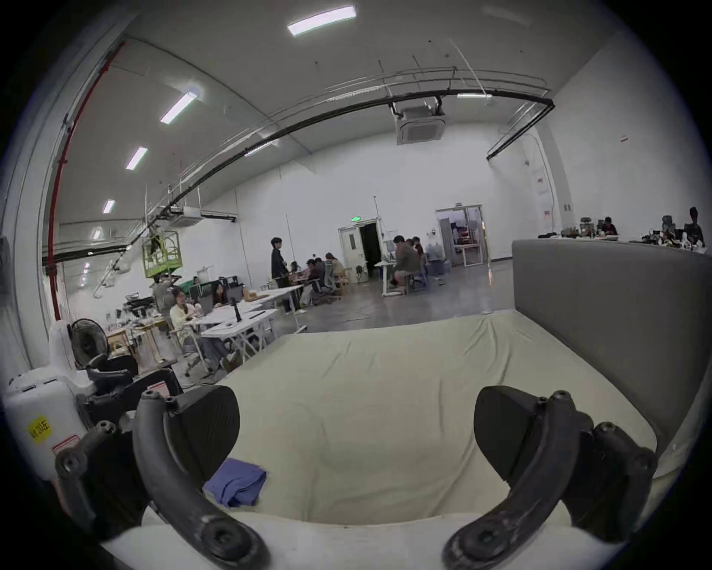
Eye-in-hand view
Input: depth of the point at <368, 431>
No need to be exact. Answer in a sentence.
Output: The depth of the point at <368, 431> is 24in.
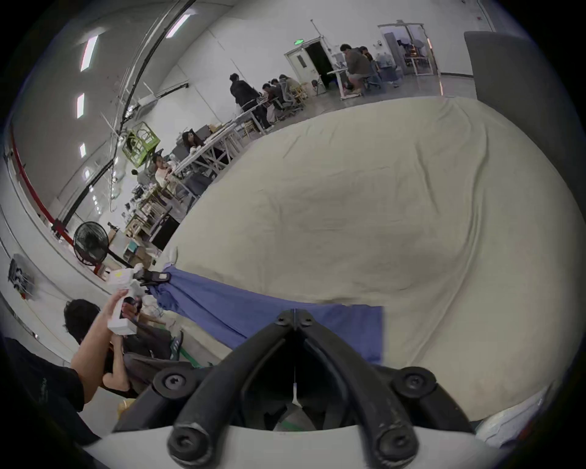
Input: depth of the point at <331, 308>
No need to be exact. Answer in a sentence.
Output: The depth of the point at <331, 308> is 11in.
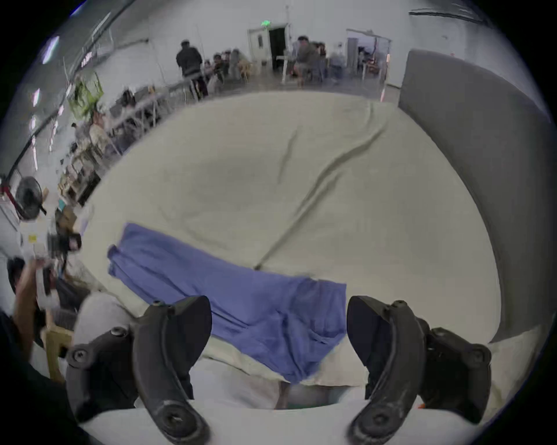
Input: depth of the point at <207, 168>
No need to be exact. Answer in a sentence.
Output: The depth of the point at <207, 168> is 19in.
